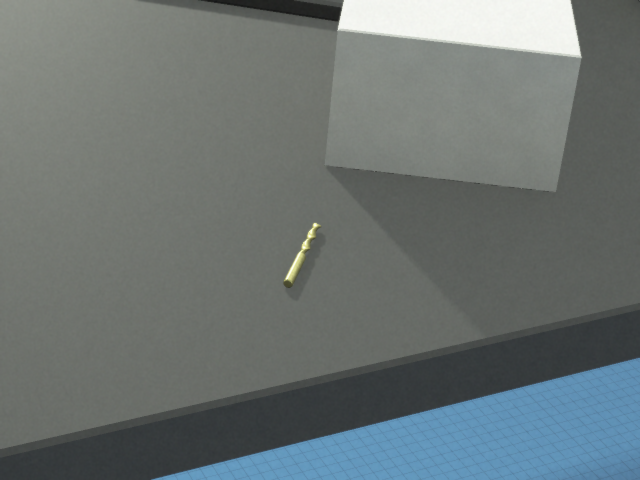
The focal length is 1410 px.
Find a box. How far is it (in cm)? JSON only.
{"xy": [454, 89], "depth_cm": 65.4}
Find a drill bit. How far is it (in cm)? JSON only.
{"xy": [300, 257], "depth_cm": 59.6}
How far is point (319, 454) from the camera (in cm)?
198.8
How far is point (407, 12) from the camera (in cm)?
66.9
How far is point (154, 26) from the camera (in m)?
0.814
